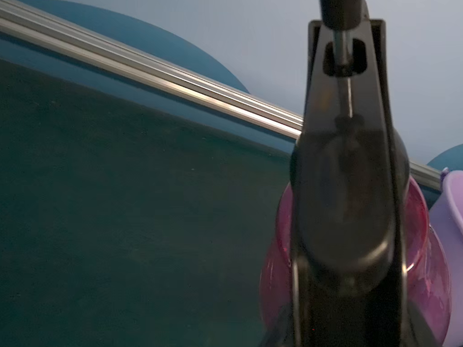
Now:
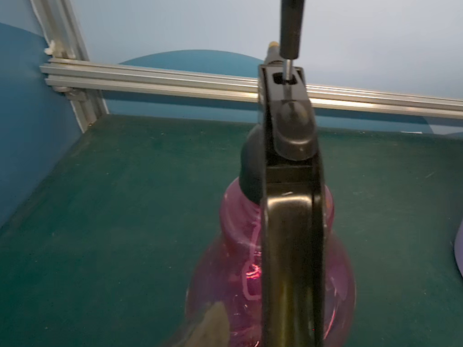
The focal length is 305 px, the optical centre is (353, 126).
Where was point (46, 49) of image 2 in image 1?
out of view
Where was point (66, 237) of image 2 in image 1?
out of view
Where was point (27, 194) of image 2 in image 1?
out of view
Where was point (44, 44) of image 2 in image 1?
out of view
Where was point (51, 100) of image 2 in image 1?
out of view
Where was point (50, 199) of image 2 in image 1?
out of view
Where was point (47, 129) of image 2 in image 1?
out of view
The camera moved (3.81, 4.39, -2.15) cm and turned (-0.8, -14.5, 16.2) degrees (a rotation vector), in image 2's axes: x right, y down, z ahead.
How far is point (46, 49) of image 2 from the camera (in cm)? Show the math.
Same point in image 1: out of view, so can't triangulate
Estimated depth ≈ 42.5 cm
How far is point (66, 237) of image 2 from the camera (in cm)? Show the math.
Same point in image 1: out of view, so can't triangulate
Estimated depth ≈ 33.1 cm
